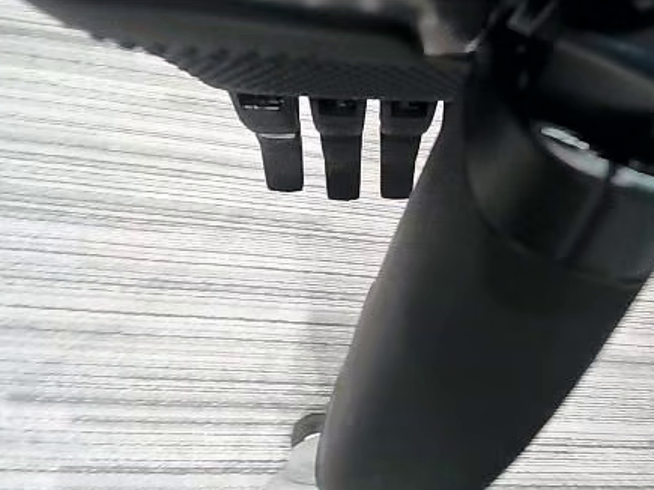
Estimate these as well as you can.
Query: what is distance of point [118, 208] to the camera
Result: 534 millimetres
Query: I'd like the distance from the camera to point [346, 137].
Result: 130 millimetres
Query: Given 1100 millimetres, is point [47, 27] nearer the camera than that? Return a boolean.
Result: True
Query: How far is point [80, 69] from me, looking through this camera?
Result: 561 millimetres
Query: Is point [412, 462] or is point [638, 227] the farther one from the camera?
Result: Point [412, 462]
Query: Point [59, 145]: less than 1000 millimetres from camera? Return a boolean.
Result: True
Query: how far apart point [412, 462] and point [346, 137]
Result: 86 millimetres
